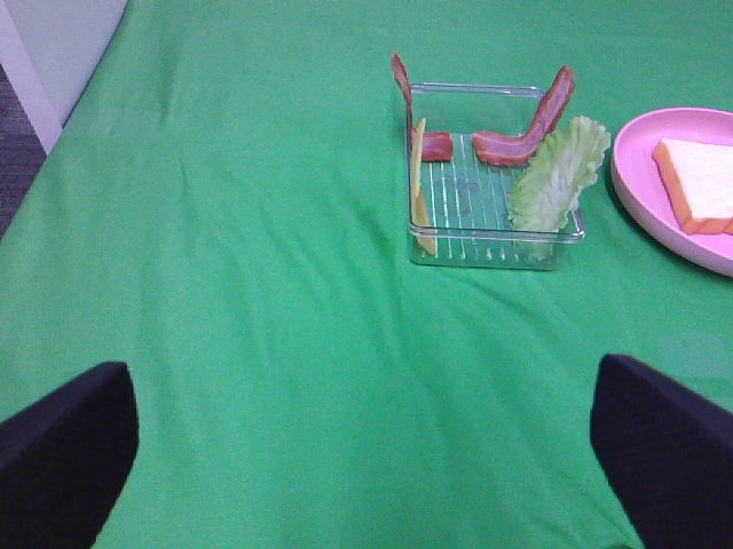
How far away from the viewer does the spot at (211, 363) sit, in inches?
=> 15.6 in.
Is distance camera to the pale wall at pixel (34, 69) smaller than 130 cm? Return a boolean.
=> True
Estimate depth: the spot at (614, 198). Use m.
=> 0.520 m.
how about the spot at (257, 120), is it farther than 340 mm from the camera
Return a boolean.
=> True
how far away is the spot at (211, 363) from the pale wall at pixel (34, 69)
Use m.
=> 0.323 m.
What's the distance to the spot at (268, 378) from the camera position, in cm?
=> 39.2 cm.
